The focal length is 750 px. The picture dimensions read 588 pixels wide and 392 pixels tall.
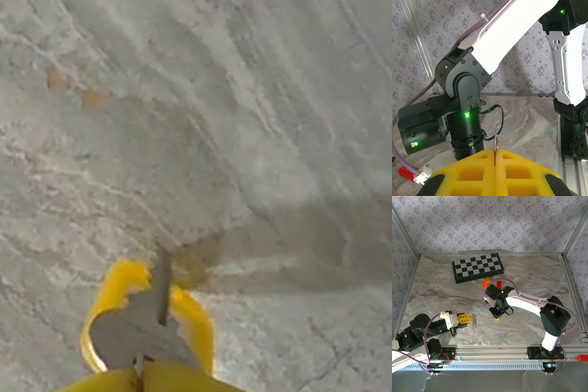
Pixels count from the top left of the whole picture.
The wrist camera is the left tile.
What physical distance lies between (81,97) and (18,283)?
43 mm

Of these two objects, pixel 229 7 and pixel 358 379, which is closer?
pixel 229 7

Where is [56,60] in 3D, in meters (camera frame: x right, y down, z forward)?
(-0.025, -0.025, 0.134)

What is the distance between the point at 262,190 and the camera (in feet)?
0.47

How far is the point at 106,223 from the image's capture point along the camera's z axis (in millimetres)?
147

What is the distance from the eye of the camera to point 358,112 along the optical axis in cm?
13.4

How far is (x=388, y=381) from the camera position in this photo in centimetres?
15.7

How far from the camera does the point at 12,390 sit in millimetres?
164

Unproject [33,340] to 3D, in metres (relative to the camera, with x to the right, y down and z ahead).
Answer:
(-0.034, 0.030, 0.159)

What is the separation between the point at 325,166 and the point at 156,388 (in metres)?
0.07

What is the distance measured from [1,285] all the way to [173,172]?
4.4 centimetres

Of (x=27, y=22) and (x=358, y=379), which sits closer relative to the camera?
(x=27, y=22)

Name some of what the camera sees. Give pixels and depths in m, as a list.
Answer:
- small silver key (133, 333): 0.104 m

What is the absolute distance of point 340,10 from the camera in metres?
0.13

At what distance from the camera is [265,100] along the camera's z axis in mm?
135

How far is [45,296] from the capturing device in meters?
0.15

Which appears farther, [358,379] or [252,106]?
[358,379]
